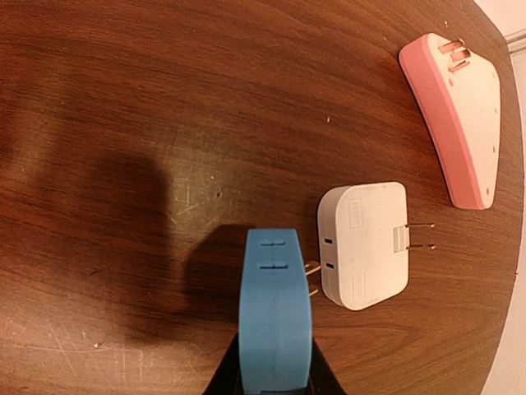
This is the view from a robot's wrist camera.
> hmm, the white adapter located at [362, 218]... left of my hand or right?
right
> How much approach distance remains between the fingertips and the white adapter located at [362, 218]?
5.4 cm
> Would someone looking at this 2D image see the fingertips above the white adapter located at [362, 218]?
no
